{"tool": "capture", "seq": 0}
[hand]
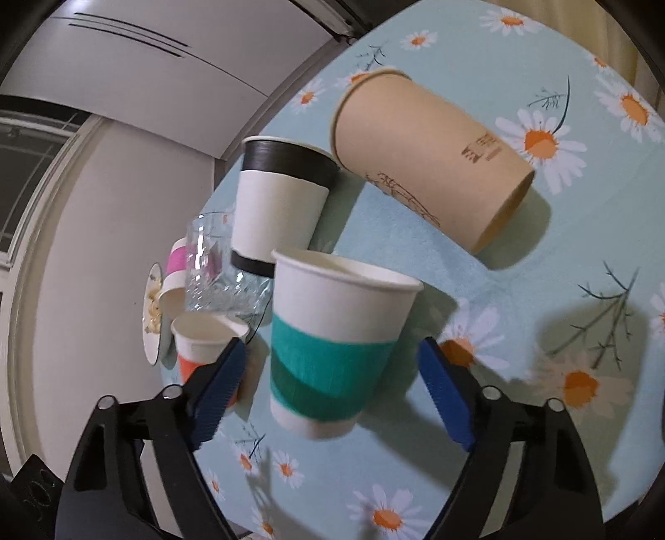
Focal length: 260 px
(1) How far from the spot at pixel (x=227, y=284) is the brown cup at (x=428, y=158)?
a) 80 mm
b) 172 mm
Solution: b)
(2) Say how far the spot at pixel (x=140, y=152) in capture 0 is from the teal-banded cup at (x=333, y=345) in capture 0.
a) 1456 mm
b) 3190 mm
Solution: a)
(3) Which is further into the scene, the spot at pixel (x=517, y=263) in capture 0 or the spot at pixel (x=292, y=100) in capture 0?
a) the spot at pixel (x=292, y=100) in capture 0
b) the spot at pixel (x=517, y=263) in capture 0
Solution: a)
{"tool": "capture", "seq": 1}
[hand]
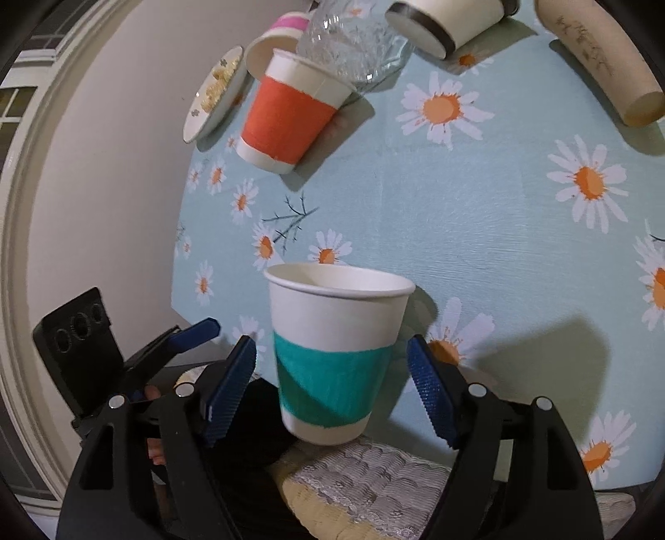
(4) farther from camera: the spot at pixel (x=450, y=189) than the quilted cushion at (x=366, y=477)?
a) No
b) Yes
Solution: a)
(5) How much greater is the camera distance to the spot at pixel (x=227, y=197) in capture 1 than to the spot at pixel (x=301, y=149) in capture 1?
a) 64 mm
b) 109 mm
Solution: b)
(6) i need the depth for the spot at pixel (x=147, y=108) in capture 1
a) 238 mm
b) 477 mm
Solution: b)
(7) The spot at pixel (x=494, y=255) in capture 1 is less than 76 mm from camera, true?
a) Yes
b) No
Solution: b)
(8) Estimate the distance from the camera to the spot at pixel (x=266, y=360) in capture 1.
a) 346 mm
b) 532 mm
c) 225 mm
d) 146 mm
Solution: c)
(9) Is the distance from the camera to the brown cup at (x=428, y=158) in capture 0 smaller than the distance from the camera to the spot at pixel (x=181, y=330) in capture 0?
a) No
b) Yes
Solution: b)
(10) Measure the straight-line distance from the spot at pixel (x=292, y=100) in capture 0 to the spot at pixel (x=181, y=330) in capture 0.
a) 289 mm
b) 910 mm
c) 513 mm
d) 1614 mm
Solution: a)
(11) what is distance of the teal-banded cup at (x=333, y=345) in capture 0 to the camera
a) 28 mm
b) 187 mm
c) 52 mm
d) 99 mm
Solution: d)
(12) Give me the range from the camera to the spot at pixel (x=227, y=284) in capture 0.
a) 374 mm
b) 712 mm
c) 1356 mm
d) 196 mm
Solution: d)
